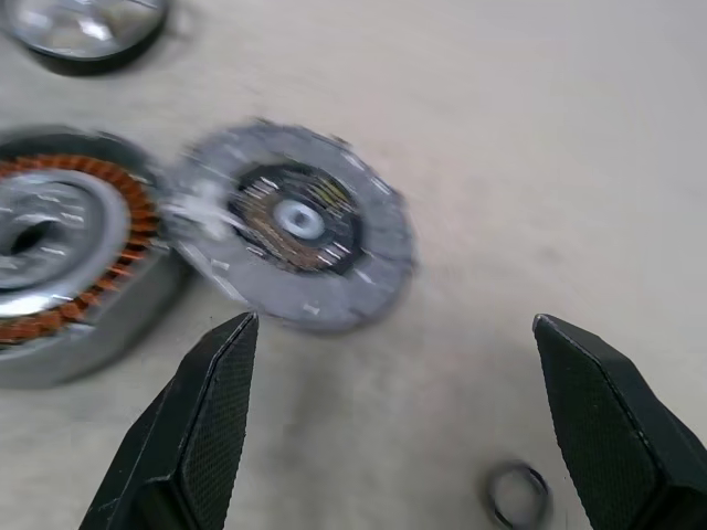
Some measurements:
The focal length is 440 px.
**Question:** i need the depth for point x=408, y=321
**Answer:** 15.8 cm

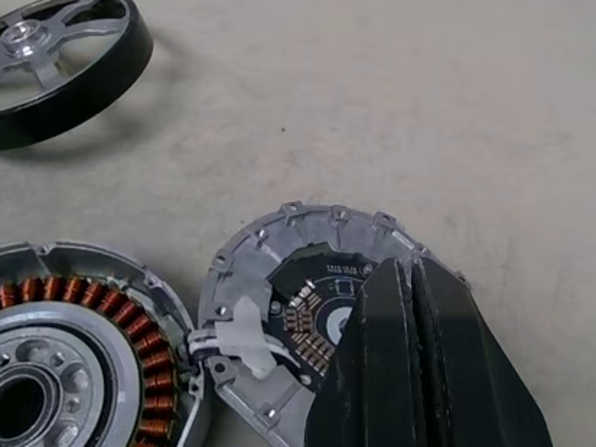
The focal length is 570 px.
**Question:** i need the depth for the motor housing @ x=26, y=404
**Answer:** 14.5 cm

